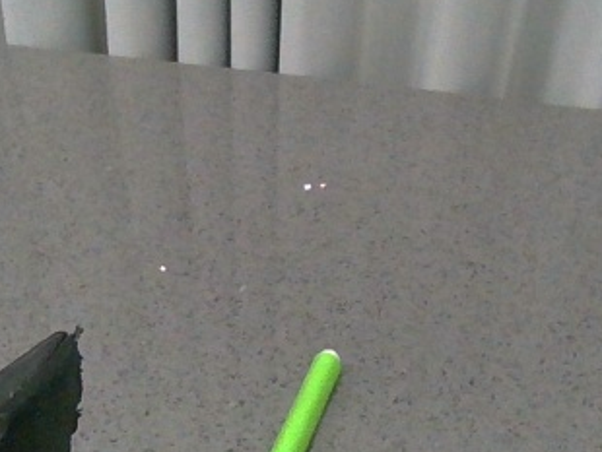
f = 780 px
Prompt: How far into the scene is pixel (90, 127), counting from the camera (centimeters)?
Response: 63.7 cm

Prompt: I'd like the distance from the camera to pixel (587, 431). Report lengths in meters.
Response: 0.386 m

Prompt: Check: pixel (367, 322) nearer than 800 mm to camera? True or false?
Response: true

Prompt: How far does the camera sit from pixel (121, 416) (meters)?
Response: 0.389 m

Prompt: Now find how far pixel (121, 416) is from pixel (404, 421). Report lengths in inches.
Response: 5.6 in

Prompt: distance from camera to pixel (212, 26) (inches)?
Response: 28.1 in

